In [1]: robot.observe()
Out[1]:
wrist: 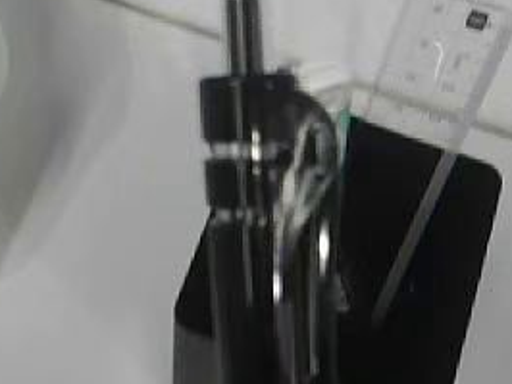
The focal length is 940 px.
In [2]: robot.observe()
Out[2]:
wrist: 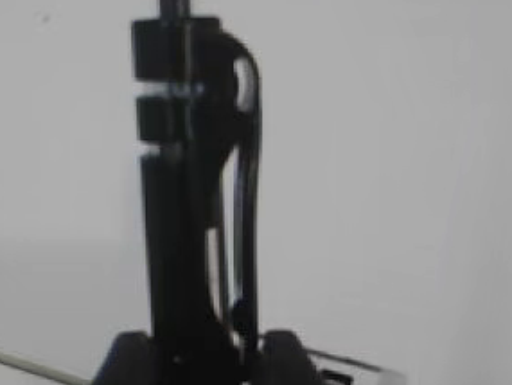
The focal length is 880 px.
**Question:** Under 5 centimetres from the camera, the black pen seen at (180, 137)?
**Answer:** no

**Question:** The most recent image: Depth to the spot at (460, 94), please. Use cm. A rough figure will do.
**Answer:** 38

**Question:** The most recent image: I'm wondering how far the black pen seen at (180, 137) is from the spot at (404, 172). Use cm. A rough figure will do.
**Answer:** 25

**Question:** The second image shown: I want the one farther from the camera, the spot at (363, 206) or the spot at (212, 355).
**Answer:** spot at (363, 206)

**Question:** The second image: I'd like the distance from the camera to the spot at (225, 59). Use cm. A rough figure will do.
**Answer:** 11

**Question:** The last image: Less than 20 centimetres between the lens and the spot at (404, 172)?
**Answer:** no

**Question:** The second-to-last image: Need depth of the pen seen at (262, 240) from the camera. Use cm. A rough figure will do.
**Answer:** 10

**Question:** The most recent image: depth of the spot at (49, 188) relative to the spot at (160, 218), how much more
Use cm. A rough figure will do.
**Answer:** 23

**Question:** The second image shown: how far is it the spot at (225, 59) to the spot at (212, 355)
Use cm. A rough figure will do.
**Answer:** 4

